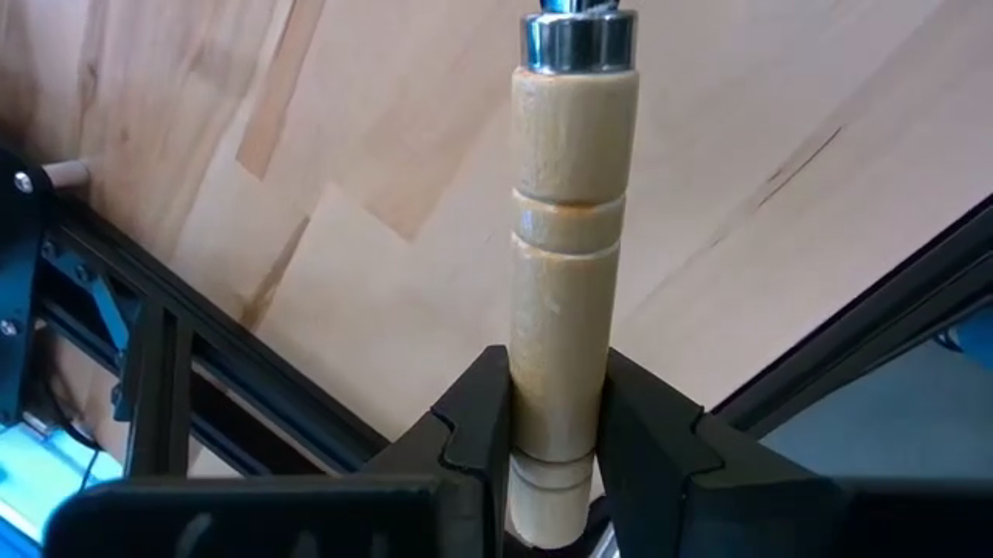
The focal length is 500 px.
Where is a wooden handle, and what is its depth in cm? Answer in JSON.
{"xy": [570, 248], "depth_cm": 7.3}
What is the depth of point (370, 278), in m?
0.23
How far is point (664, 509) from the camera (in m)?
0.06
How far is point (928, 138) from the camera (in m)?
0.15
